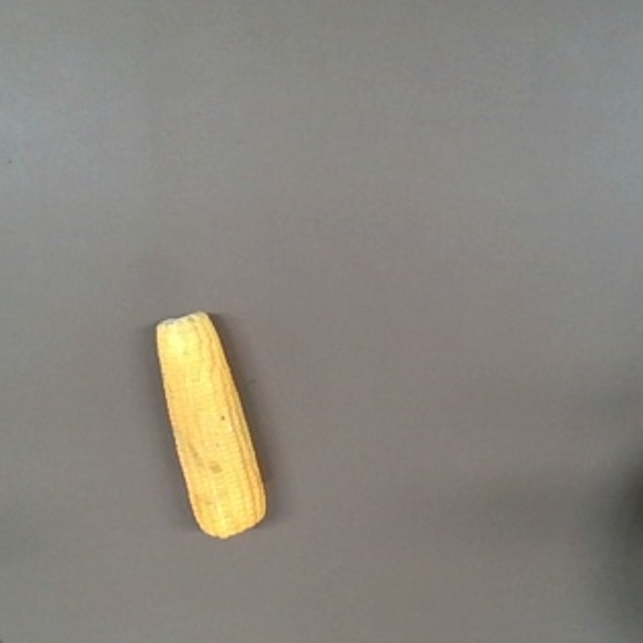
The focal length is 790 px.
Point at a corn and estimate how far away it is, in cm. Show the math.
Location: (213, 425)
Endpoints: (181, 316), (238, 533)
Apparent span = √((238 − 181)² + (533 − 316)²) = 224 px
Real span ≈ 15.2 cm
Distance = focal length × real span / apparent span = 790 × 15.2 / 224 = 53.6 cm
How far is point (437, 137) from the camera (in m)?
0.527
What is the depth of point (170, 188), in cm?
53.6
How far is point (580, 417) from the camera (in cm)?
56.4
